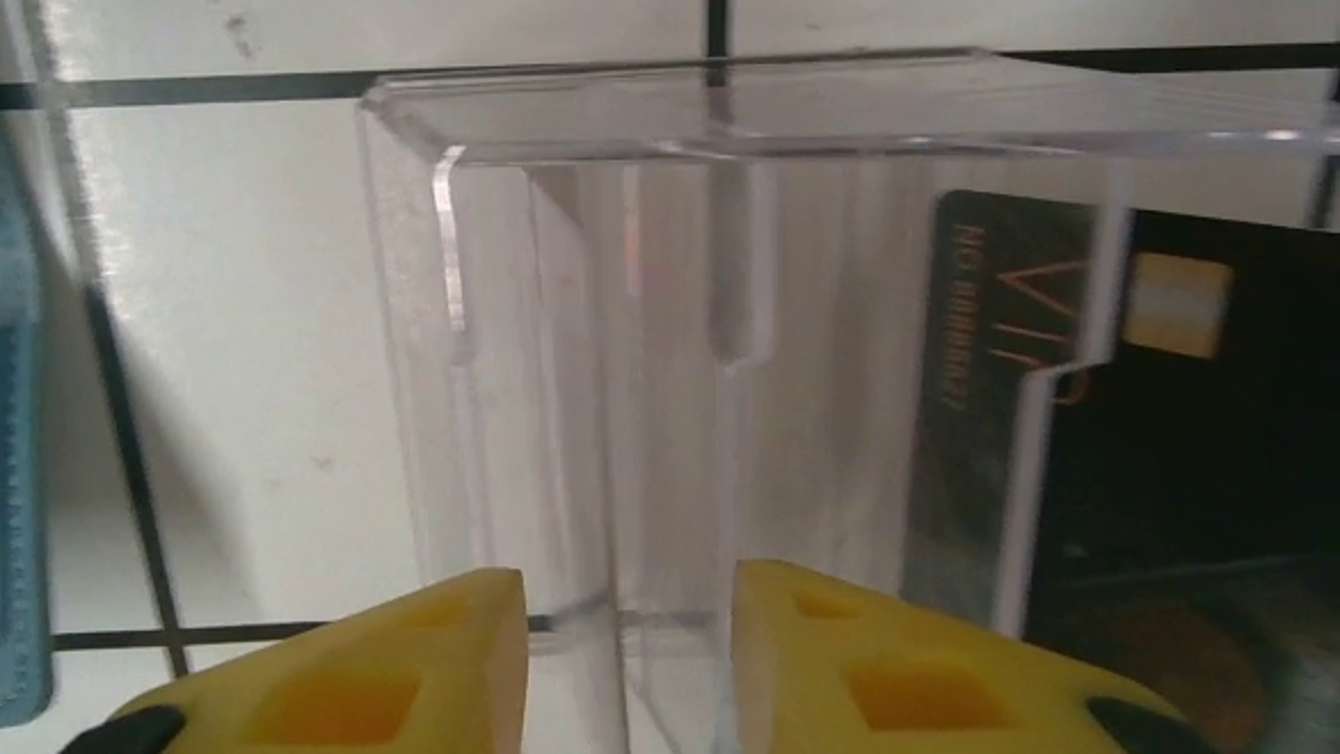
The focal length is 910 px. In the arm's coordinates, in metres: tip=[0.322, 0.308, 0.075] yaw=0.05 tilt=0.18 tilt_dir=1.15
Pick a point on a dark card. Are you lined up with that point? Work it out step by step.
Dark card: pixel (1192, 428)
Where the gripper would land: (593, 380)
Gap right in the picture ≈ 0.063 m
Gap up in the picture ≈ 0.014 m (as if seen from straight overhead; perspective puts the point's pixel below the landing spot)
Picture right, in the arm's axes = (cos(yaw), sin(yaw)) = (cos(0.05), sin(0.05)) = (0.999, 0.050)
Picture up, in the arm's axes = (-sin(yaw), cos(yaw)) = (-0.050, 0.999)
Move = gap right × picture right + gap up × picture up = 0.063 × (0.999, 0.050) + 0.014 × (-0.050, 0.999) = (0.062, 0.017) m
Goal = tip + move = (0.322, 0.308) + (0.062, 0.017) = (0.384, 0.325) m
Distance to move = √(0.062² + 0.017²) = 0.064 m
Lined up (within 0.02 m)? 0.064 ≥ 0.02, so no
